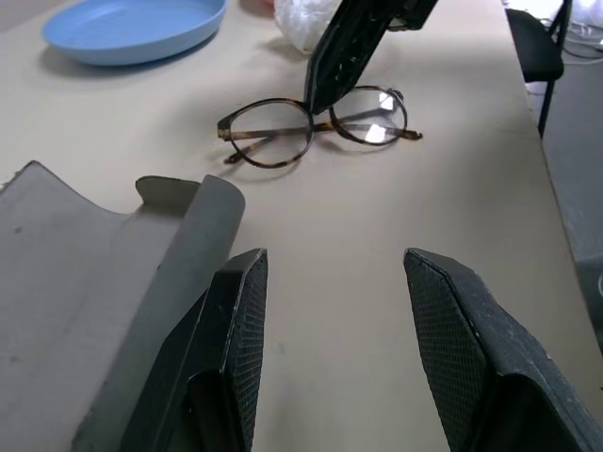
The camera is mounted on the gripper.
Tell me how far into the scene point (243, 201) sits, measured from the camera.

Around 19.3 centimetres.

Quick one: depth of point (543, 67)?

Around 84.9 centimetres.

What distance separates point (185, 226) from point (543, 67)?

Around 99.1 centimetres.

Point (533, 125) and point (452, 261): distance?

Around 21.3 centimetres.

Which is further into the scene, point (452, 261) or point (533, 125)?

Point (533, 125).

Point (386, 101) vs point (185, 226), which is nearer the lens?

Point (185, 226).

Distance of point (411, 77) from the lens?

Around 29.5 centimetres.

Judging from the image, how far is point (386, 101) from point (411, 77)?

Around 4.2 centimetres.

